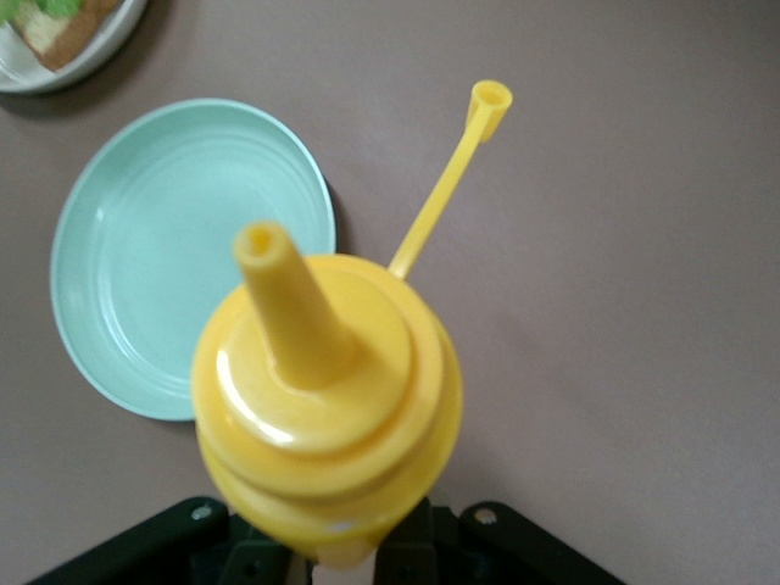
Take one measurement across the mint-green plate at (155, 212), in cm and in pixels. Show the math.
Real span ~ 19.8 cm
Edges: (77, 365), (281, 124)
Apparent span = sqrt((281 - 77)**2 + (365 - 124)**2) = 316 px
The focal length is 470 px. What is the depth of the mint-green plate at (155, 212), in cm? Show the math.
Distance = focal length * real span / apparent span = 470 * 19.8 / 316 = 29.4 cm
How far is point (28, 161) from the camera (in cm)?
36.1
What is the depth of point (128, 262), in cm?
32.1
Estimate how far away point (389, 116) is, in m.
0.30
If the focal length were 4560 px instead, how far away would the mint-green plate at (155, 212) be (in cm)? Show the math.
Distance = focal length * real span / apparent span = 4560 * 19.8 / 316 = 285.7 cm
